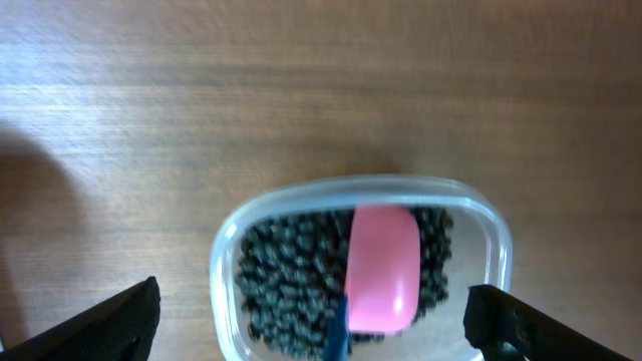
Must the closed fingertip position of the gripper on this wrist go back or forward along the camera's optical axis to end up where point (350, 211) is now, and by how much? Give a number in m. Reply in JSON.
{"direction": "forward", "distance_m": 0.080}

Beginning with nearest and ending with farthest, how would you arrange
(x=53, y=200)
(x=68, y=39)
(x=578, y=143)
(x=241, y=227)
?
(x=241, y=227) < (x=68, y=39) < (x=53, y=200) < (x=578, y=143)

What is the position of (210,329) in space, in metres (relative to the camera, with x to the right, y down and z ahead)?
(-0.084, 0.116, 0.251)

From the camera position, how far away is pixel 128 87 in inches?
8.15

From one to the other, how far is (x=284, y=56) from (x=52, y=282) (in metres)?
0.230

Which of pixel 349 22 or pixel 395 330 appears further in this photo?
pixel 349 22

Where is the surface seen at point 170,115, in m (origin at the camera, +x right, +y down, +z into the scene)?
(-0.097, -0.042, 0.213)

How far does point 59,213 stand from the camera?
8.73 inches

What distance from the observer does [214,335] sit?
0.253 m

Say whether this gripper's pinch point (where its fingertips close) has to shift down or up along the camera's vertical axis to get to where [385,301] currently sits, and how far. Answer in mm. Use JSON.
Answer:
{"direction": "down", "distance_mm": 29}

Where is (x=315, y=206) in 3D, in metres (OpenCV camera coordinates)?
(-0.001, 0.013, 0.157)

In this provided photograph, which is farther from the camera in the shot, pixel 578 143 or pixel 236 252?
pixel 578 143

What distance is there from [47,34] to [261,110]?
0.136 m

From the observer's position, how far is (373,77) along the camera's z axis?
0.714 feet

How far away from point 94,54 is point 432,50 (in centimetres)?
21.7

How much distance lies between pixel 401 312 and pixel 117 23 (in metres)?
0.238

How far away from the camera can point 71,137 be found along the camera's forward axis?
211 mm

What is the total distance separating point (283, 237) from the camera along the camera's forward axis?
171 millimetres

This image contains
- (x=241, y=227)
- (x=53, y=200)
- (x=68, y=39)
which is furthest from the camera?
(x=53, y=200)

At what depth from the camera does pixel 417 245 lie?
0.179 meters

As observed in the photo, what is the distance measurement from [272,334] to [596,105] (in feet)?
0.901

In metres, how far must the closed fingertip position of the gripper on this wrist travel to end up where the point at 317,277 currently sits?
0.085

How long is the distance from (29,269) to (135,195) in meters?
0.096

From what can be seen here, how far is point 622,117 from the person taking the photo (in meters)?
0.239

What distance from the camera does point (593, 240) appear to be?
261 mm

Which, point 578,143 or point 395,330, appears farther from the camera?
point 578,143

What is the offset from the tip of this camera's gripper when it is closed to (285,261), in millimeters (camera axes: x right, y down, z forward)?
(-17, 8, 76)
